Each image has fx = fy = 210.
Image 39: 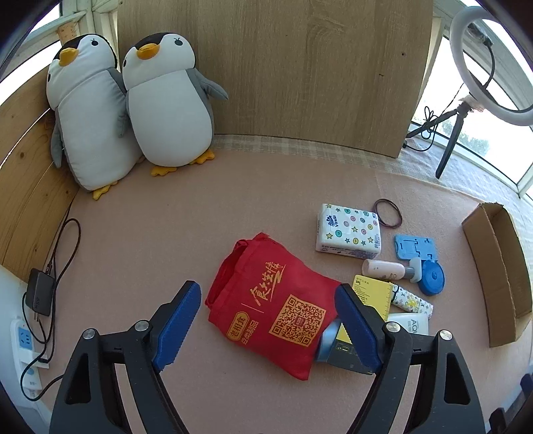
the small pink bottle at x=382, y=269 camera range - 20.0 cm
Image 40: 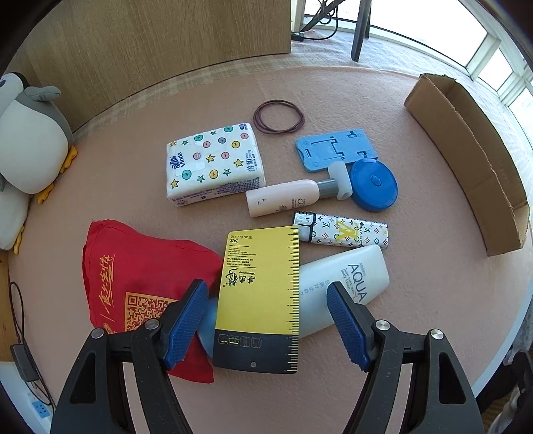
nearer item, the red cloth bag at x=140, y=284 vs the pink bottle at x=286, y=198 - the red cloth bag
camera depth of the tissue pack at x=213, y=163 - 14.1 cm
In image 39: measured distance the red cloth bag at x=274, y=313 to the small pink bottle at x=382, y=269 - 13.4 cm
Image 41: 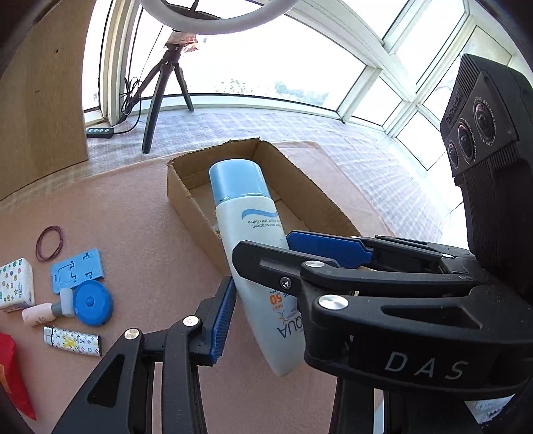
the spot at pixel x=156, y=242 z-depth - 22.0 cm
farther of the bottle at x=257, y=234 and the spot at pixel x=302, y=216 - the spot at pixel x=302, y=216
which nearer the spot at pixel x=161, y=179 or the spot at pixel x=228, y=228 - the spot at pixel x=228, y=228
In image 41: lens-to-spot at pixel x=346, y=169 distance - 52.3 cm
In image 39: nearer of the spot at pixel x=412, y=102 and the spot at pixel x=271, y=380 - the spot at pixel x=271, y=380
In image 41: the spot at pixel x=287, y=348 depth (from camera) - 10.4 cm
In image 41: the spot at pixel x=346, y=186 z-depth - 45.8 cm
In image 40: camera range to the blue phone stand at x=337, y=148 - 17.3 cm
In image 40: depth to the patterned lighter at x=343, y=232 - 14.8 cm
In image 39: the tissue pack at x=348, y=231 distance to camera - 21.3 cm
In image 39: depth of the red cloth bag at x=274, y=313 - 15.1 cm
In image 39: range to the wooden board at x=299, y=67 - 24.3 cm
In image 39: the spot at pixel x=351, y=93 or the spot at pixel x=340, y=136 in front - the spot at pixel x=351, y=93
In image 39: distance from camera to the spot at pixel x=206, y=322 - 18.6 cm
